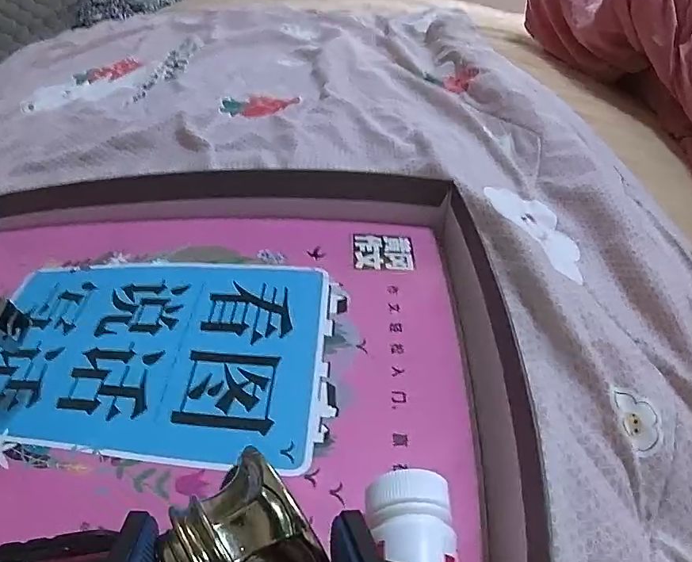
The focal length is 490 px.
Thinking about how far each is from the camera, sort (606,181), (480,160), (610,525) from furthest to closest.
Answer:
1. (480,160)
2. (606,181)
3. (610,525)

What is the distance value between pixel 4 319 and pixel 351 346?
0.138 metres

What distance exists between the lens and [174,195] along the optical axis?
0.900 feet

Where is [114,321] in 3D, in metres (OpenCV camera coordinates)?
(-0.106, 0.016, 0.206)

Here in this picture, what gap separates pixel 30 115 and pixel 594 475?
610mm

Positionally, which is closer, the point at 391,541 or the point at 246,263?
the point at 391,541

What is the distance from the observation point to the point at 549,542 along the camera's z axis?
10.8cm

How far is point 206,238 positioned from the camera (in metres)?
0.262

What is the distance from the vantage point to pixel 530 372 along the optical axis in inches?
8.05

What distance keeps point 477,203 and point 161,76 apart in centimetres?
41.3

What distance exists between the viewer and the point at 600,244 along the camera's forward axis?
0.305 m

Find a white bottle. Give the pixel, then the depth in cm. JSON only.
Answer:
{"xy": [411, 526], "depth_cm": 11.4}

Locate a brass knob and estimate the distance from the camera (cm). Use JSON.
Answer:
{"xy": [245, 550], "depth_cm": 9.7}

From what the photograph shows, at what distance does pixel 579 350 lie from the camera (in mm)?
212

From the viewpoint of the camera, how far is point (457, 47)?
1.904 ft

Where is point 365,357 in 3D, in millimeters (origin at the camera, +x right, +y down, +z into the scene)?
(8, 31, 197)

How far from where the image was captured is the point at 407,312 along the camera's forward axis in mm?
219

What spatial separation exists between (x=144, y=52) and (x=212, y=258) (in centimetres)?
54.0

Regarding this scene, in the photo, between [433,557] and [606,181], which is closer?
[433,557]
